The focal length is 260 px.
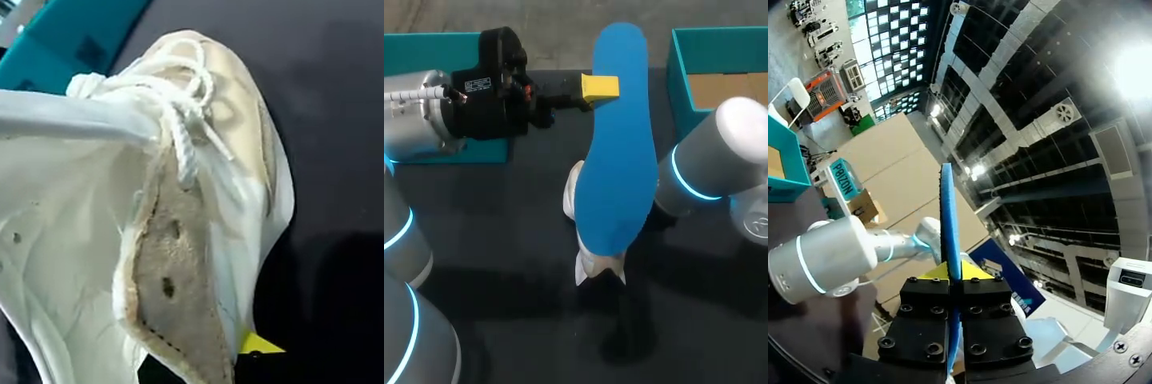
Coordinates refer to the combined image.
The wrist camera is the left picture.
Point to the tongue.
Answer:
(2, 138)

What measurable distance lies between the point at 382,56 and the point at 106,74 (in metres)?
0.326

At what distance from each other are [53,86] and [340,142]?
0.359 meters

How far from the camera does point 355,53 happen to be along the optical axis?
15.6 centimetres

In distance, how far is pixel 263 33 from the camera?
0.210 metres

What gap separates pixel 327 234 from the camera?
129mm

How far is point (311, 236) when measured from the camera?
5.26 inches

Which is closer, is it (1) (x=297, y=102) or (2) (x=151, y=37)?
(1) (x=297, y=102)

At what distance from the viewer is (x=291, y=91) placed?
172mm

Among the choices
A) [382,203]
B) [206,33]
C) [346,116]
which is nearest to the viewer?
[382,203]

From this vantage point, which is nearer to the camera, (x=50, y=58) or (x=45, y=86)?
(x=50, y=58)

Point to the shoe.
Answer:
(64, 247)

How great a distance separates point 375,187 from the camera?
0.401 ft

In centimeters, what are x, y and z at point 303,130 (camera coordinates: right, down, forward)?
(7.3, -4.3, 15.7)

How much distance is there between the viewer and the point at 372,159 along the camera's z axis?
128mm

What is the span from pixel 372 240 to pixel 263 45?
18.7 cm

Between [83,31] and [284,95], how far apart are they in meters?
0.285

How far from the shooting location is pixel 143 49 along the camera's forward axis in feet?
0.996

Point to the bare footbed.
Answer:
(177, 286)

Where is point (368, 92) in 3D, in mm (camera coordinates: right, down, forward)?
(120, -77, 142)
